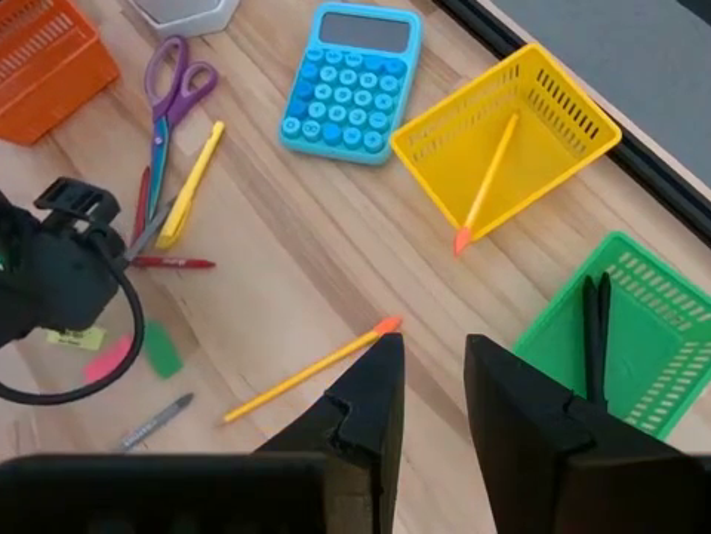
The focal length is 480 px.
Estimate the camera's range to the spot at column 248, row 138. (Unit: cm) Return JSON.

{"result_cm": 48.4}

Give me the direct distance from the spot at column 425, row 122 to the black pen at column 597, row 334. (Unit: cm) Return JSON.

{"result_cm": 22.2}

So how far away from us is the black pen at column 597, row 334 in this picture? (Unit: cm) Return JSON.

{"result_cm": 36.4}

At what distance from the camera does the purple scissors at column 166, row 89 appear? (Unit: cm) Return JSON.

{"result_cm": 51.7}

the green bin at column 634, row 341 vs the spot at column 254, row 337, which is further away
Return JSON.

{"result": "spot at column 254, row 337"}

Taking 20 centimetres as the threshold, is the spot at column 0, row 218 beyond it from the camera? Return JSON.

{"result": true}

Am I right that the spot at column 344, row 291 is closer to the camera than the spot at column 606, row 261, or not? Return JSON.

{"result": false}

What's the range from the camera to the spot at column 393, row 353? (Unit: cm) Return JSON.

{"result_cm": 9.2}

